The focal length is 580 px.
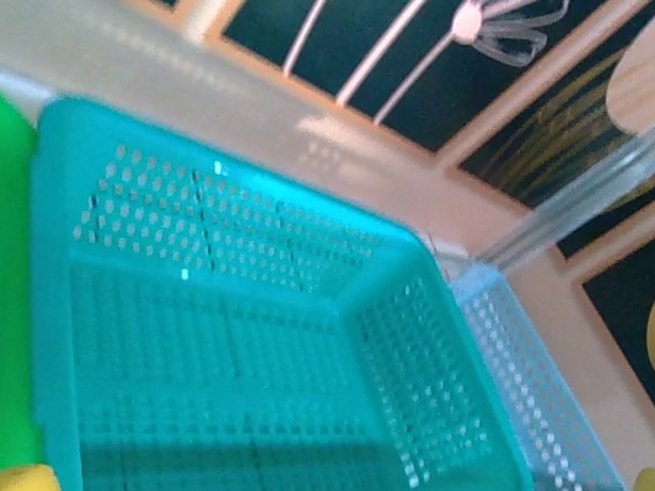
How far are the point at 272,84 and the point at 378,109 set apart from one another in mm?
122

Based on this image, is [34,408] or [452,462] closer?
[34,408]

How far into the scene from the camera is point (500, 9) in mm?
553

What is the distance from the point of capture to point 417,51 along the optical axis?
0.57 meters

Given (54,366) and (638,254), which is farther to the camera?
(638,254)

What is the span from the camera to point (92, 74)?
1.596 feet

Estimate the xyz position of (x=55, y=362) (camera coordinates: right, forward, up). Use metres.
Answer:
(-0.109, 0.227, -0.047)

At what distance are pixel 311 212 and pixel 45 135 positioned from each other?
0.684ft

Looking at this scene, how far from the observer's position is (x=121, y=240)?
0.41m

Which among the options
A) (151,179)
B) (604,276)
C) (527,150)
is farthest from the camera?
(604,276)

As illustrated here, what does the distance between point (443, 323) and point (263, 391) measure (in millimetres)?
168

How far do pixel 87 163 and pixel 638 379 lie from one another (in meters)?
0.72

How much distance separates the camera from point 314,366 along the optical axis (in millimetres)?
491

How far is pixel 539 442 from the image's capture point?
2.074 ft

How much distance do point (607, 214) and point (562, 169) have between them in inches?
3.99

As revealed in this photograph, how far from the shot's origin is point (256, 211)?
1.427 ft

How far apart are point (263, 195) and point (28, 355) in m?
0.23

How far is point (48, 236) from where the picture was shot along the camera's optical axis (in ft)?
0.86

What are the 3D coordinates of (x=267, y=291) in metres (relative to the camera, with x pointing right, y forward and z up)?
(-0.051, 0.498, -0.040)

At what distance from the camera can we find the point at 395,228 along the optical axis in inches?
20.33

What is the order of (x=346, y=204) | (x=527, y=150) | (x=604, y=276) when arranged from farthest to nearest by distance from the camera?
(x=604, y=276)
(x=527, y=150)
(x=346, y=204)

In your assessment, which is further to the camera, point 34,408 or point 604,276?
point 604,276

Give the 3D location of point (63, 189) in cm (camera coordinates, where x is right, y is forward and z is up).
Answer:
(-12.9, 28.4, 2.7)
